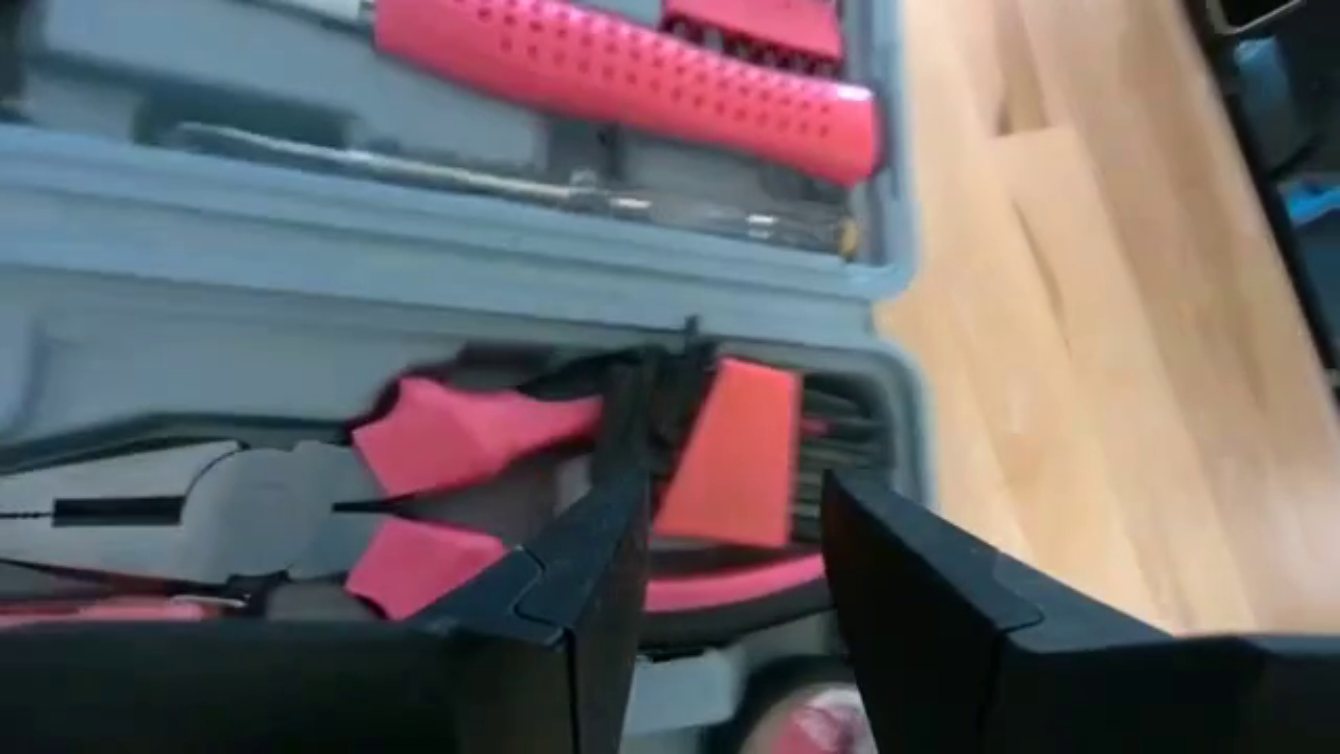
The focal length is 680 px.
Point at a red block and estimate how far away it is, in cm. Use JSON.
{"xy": [721, 453], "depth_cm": 13.9}
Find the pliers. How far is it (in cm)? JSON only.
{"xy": [275, 503], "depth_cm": 12.0}
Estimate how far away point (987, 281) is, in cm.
20.2
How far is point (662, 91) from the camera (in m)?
0.15
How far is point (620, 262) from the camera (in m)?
0.15
